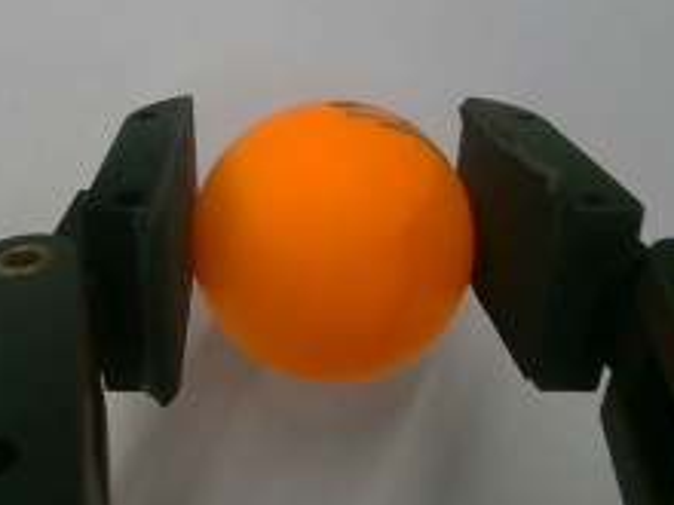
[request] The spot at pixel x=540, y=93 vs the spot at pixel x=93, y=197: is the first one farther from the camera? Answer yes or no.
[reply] yes
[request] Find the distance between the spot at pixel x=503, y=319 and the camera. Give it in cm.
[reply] 9.5 centimetres
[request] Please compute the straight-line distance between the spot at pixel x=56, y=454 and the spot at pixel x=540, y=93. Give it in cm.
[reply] 14.2 centimetres
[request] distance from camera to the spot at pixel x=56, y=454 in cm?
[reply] 5.0 centimetres
